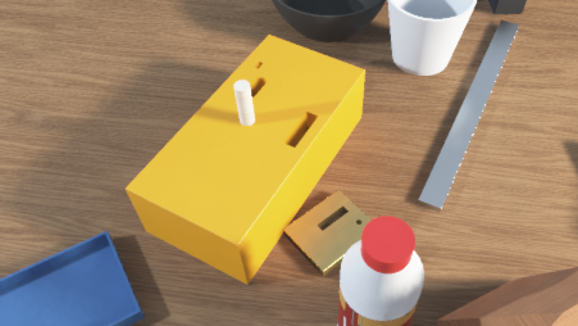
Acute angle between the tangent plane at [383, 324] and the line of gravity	0°
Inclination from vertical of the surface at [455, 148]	90°
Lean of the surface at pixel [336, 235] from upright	90°
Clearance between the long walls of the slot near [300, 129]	1.2 centimeters
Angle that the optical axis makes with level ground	52°
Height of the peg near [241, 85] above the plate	4.0 centimeters
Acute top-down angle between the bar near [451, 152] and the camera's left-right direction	62°
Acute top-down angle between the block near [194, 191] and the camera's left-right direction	59°
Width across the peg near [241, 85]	1.2 centimeters
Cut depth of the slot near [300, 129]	1.8 centimeters
